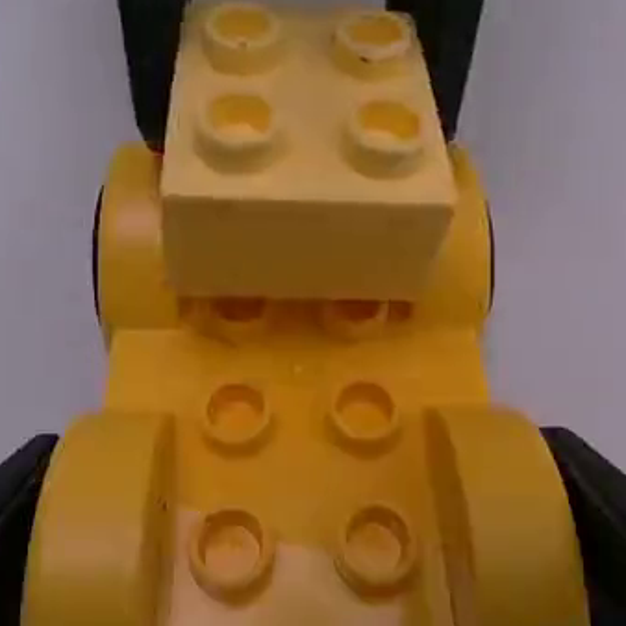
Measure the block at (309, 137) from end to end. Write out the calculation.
Actual span ≈ 3.9 cm
Endpoints: (304, 299), (314, 11)
Span in pixels = sqrt((314 - 304)^2 + (299 - 11)^2) = 288 px
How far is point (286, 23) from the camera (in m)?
0.10
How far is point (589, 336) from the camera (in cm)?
12.7
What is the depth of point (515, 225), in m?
0.14
